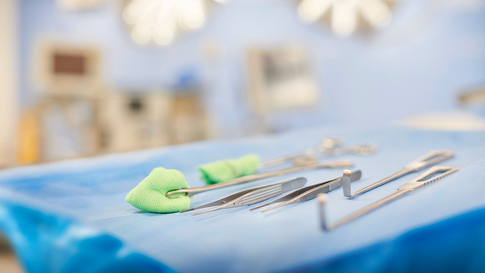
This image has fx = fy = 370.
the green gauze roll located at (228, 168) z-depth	436 mm.
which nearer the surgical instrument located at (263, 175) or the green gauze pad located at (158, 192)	The green gauze pad.
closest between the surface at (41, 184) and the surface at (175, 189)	The surface at (175, 189).
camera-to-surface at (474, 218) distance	275 mm.
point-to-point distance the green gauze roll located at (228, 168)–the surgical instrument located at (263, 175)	42 mm.
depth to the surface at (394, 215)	274 mm.
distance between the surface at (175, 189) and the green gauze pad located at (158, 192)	17 mm.
